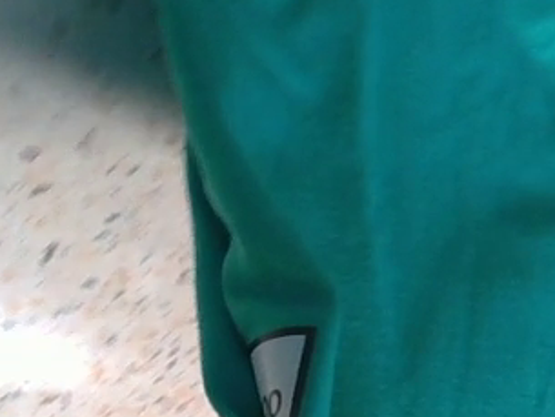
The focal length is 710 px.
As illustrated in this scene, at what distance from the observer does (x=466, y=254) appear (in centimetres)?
16.5

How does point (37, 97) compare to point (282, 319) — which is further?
point (37, 97)

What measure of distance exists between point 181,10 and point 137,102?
0.90 inches

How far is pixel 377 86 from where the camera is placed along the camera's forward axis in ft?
0.508

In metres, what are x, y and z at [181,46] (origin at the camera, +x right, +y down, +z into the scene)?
(-0.018, -0.029, 0.134)

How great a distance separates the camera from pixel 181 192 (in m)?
0.162

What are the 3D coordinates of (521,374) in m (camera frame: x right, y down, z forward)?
(0.058, 0.040, 0.165)

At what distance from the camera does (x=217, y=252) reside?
12.7 cm

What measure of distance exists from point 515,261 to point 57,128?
4.27 inches

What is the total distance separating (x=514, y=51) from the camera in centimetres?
18.1

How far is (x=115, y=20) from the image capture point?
0.139 metres

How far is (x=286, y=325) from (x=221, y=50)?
5.6 cm

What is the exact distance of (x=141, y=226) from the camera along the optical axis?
0.523 feet

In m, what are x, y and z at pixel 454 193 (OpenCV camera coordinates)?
(0.041, -0.003, 0.166)

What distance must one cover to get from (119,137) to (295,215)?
4.1 cm

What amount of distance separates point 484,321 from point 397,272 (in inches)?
1.06

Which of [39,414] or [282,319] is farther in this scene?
[39,414]

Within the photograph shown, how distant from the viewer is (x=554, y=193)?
18.3cm

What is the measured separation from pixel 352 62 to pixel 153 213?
54 millimetres

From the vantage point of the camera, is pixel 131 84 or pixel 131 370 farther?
pixel 131 370

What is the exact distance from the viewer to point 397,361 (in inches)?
5.75

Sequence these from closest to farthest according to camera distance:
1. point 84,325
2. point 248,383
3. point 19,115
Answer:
point 248,383, point 19,115, point 84,325

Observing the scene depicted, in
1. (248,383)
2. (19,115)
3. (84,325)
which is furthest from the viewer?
(84,325)
